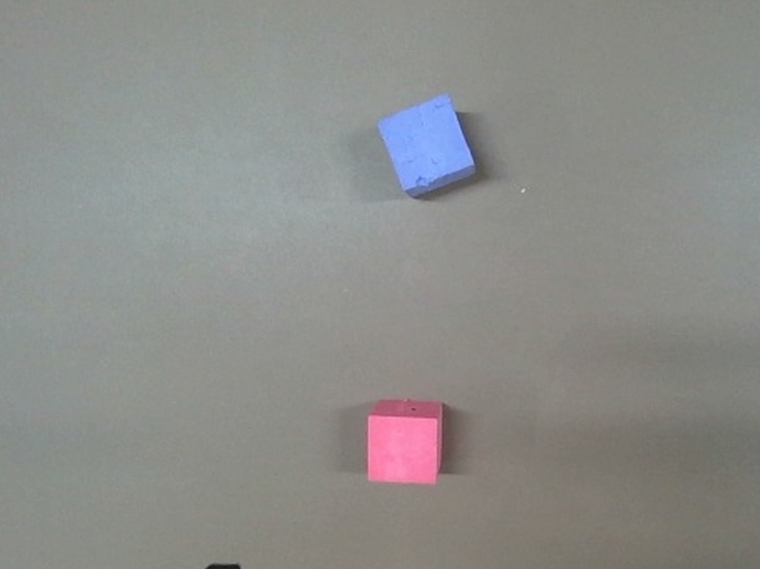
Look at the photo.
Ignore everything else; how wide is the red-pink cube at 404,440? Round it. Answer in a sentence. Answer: The red-pink cube at 404,440 is roughly 6 centimetres across.
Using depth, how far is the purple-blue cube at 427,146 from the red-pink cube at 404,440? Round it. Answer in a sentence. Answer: From the purple-blue cube at 427,146 to the red-pink cube at 404,440 it is 24 centimetres.
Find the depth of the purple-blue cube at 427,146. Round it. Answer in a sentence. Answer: The distance from the camera to the purple-blue cube at 427,146 is 52 centimetres.
